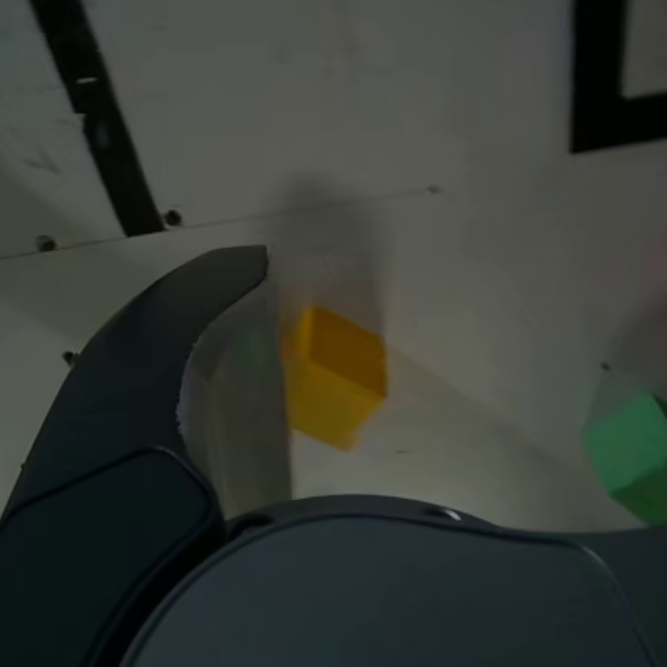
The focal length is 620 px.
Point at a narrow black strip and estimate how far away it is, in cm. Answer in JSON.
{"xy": [82, 82], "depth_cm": 24.4}
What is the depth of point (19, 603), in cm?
6.1
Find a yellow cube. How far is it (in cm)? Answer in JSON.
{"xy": [336, 374], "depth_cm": 25.6}
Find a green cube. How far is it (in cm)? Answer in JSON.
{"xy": [642, 453], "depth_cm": 27.8}
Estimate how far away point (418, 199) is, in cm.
25.4
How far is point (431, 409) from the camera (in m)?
0.316
